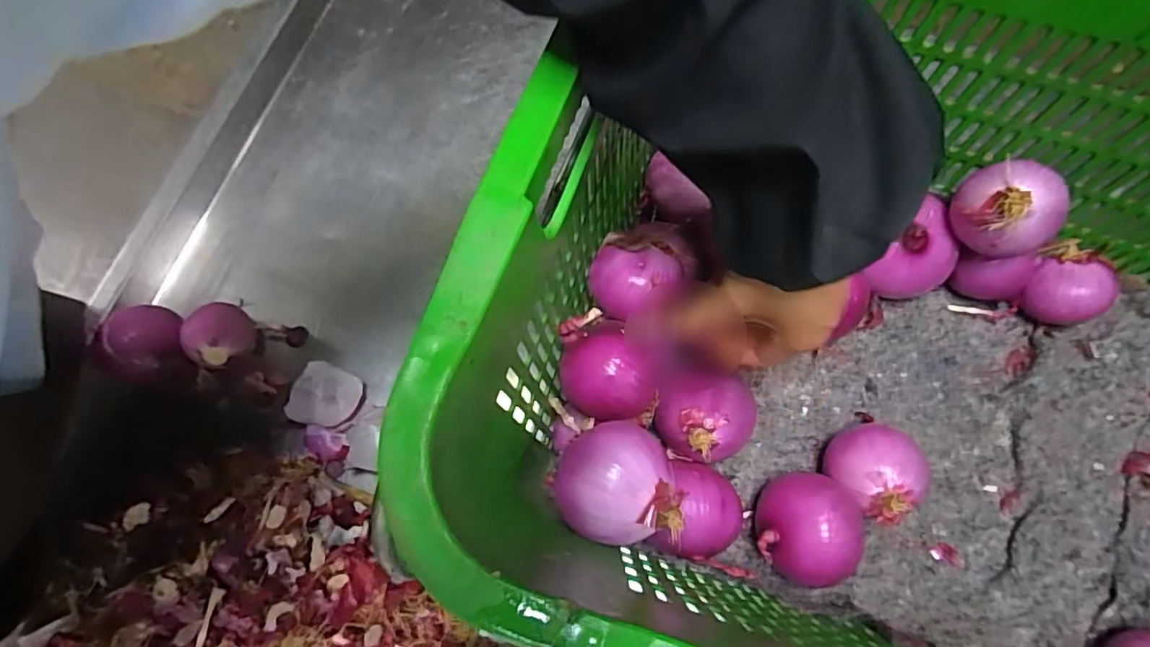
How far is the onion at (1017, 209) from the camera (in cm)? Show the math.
Endpoints: (948, 208), (1070, 208)
Physical size ≈ 9.2 cm
Size in the image = 1070 − 948 = 122 px
Focal length ≈ 580 px
Distance from the camera = focal length × physical size / size in the image = 580 × 9.2 / 122 = 43.7 cm
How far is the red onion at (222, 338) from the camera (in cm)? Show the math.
Endpoints: (179, 333), (256, 333)
Physical size ≈ 6.8 cm
Size in the image = 256 − 179 = 77 px
Distance from the camera = focal length × physical size / size in the image = 580 × 6.8 / 77 = 51.2 cm
